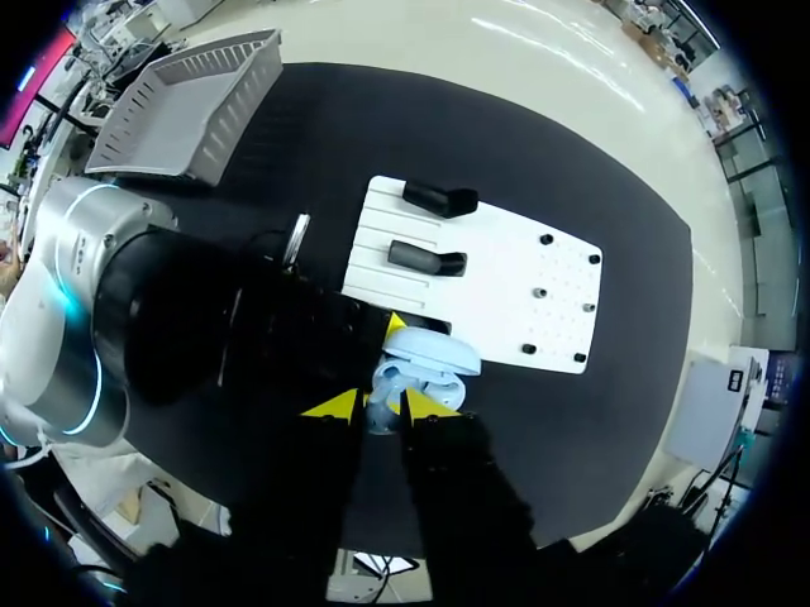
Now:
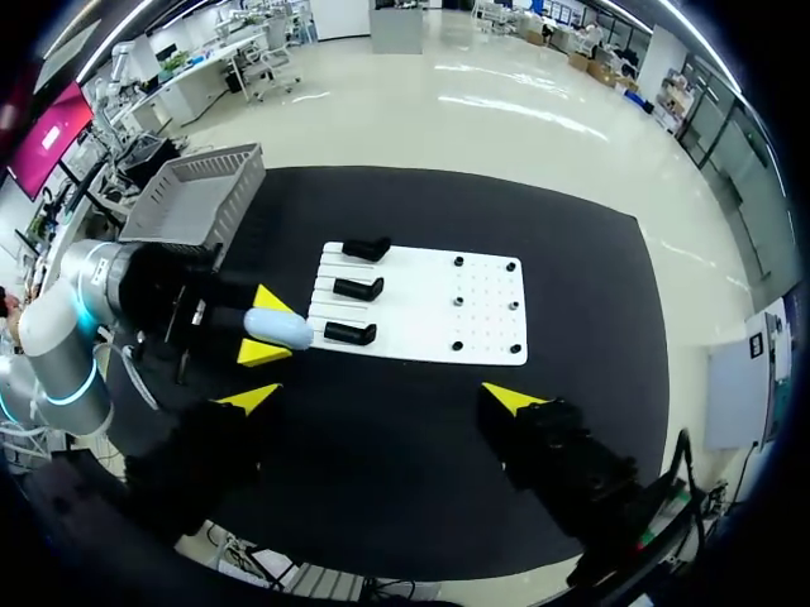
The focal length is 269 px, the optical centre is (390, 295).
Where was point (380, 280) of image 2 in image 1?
[462, 255]
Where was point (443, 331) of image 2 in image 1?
[517, 328]
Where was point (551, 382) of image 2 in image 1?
[596, 392]
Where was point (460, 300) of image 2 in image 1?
[541, 291]
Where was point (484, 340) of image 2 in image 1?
[553, 343]
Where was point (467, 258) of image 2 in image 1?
[555, 237]
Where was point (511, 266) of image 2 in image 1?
[595, 258]
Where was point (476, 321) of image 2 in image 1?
[550, 320]
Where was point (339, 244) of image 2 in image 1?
[396, 183]
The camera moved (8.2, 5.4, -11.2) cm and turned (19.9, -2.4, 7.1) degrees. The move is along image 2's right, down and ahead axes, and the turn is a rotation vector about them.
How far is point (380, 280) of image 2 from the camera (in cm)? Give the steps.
Same point in image 1: (462, 255)
Lens distortion: small
Without the rotation = (462, 255) rotated by (-19.9, 2.4, -7.1) degrees = (475, 340)
Parallax in x = 475 - 380 = 95 px
Pixels from centre = 475 - 390 = 85 px
Depth = (focal length * move right - pixels from centre * move ahead) / parallax = (269 * 8.2 - 85 * (-11.2)) / 95 = (2205.8 - (-952)) / 95 = 3157.8 / 95 = 33.2 cm
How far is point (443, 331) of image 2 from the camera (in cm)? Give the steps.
Same point in image 1: (517, 328)
Lens distortion: too large to triangulate
Estimated depth: about 33.6 cm
